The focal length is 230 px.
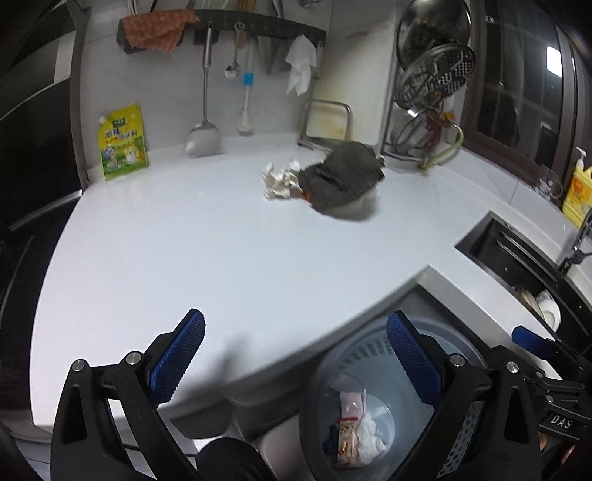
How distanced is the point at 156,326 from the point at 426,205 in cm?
51.5

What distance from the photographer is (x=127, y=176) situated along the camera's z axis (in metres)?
0.423

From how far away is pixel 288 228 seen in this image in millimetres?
297

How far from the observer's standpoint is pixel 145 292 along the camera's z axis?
184 mm

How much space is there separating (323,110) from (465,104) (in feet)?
2.053

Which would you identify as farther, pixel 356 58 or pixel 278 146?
pixel 278 146

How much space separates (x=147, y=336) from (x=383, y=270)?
0.824ft

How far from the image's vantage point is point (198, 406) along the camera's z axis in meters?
0.129

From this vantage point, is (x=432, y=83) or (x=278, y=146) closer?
(x=432, y=83)

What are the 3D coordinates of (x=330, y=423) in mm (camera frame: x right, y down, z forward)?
(68, 349, 346)

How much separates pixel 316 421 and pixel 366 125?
1.944 feet

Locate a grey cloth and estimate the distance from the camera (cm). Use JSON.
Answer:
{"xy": [344, 178], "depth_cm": 29.7}

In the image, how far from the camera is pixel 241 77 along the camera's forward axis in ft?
1.593

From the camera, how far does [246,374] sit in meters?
0.141

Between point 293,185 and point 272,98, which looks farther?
point 272,98

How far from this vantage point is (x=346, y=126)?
521mm

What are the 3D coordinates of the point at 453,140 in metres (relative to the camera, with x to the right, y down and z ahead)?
(0.569, -0.389, 0.608)

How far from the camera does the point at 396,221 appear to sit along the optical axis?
1.157ft
